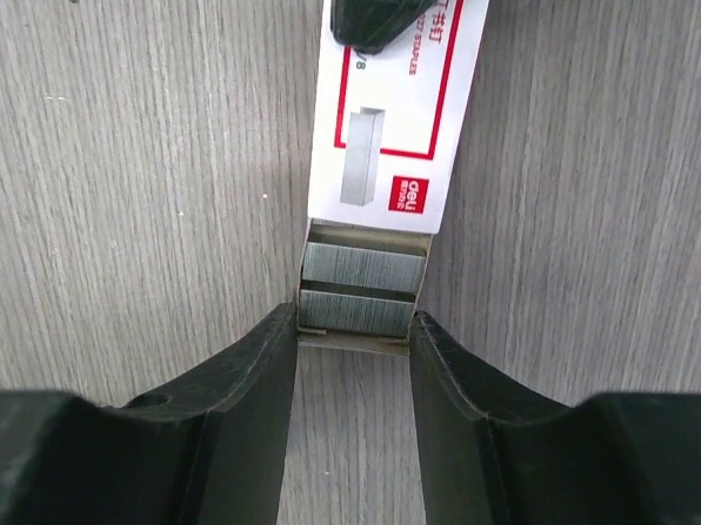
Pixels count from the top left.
(1) Please report the distance between the lens and point x=587, y=182.
Solution: The distance from the camera to point x=587, y=182 comes out to 14.3 cm.
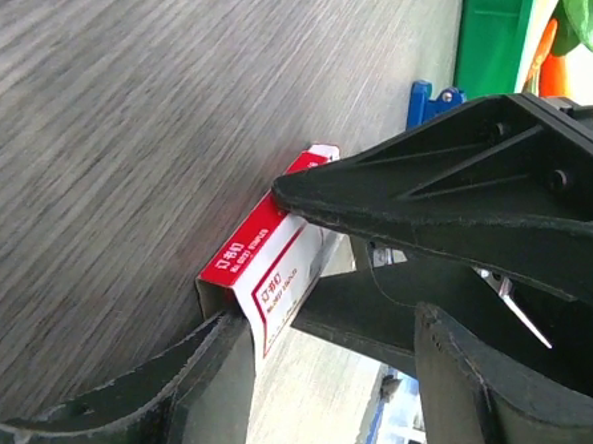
(2) Please report the distance between the lens and point x=140, y=392.
Solution: The distance from the camera to point x=140, y=392 comes out to 8.1 cm.
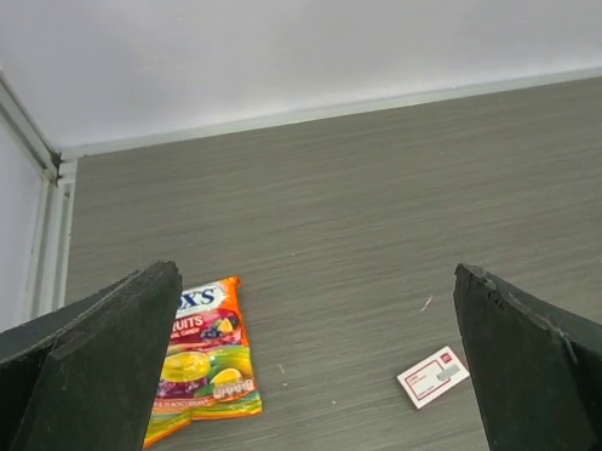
(3) Please report the distance between the lens and point x=156, y=13.
Solution: The distance from the camera to point x=156, y=13 comes out to 58.8 cm.
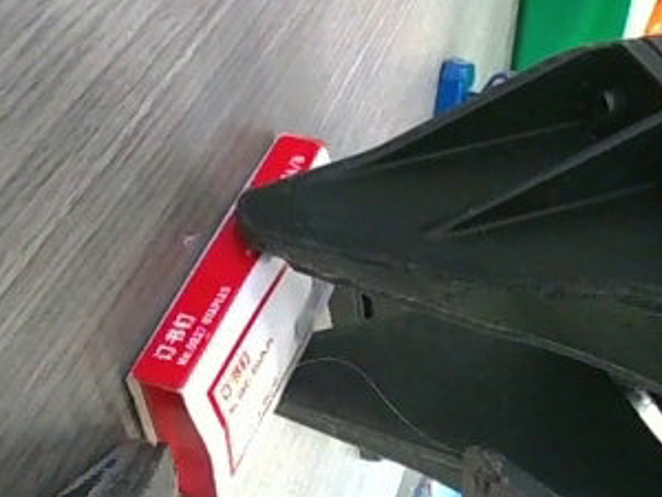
(4) Please report the distance between the lens and point x=197, y=109.
Solution: The distance from the camera to point x=197, y=109 comes out to 15.0 cm.
